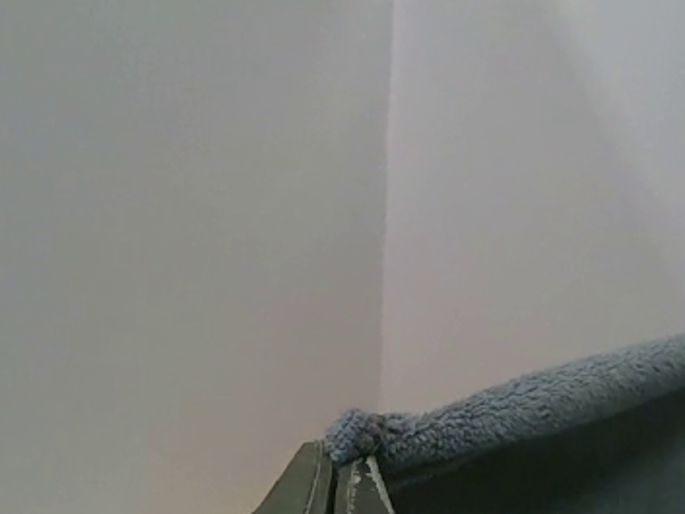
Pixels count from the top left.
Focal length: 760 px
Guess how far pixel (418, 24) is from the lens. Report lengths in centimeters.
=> approximately 100.7 cm
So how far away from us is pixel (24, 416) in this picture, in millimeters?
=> approximately 771 mm
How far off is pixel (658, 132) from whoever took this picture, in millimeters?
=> approximately 817 mm
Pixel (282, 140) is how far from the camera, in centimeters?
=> approximately 95.6 cm
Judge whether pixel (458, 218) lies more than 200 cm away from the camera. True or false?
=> false
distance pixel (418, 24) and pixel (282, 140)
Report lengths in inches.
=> approximately 9.4 in
